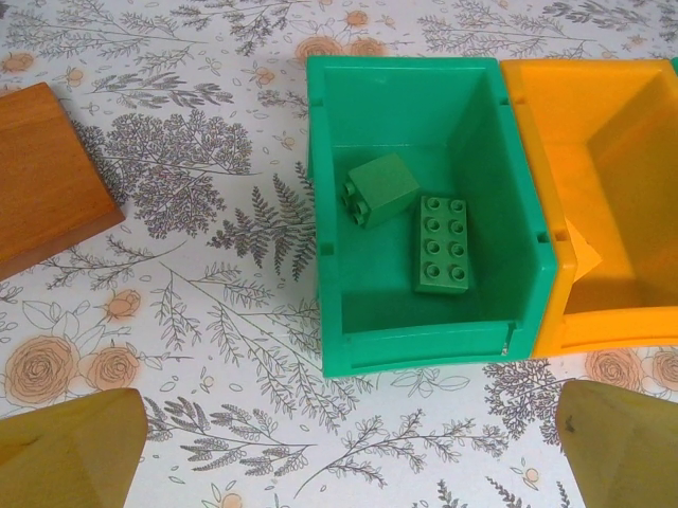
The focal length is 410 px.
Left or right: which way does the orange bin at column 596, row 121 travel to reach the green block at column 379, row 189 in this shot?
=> left
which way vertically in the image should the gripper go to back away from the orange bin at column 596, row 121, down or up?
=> down
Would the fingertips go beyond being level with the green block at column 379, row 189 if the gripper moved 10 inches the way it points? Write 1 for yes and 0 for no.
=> 1
